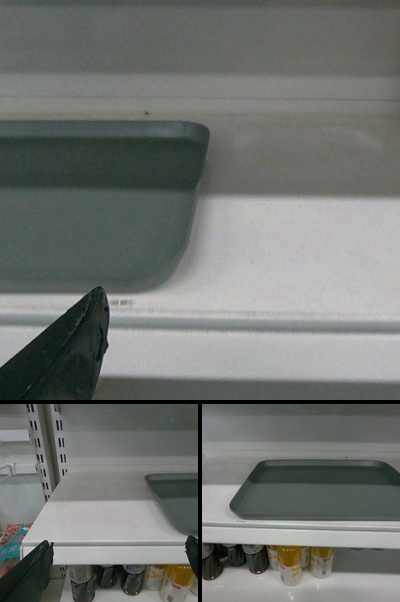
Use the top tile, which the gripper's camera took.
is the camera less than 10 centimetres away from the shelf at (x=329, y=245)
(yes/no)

no

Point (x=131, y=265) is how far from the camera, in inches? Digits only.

11.7

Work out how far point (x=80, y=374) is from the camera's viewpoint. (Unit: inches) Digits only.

3.4

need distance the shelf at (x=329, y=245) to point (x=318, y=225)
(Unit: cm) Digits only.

2.5

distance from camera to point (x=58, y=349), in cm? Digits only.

8.1

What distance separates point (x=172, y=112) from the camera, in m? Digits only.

0.560

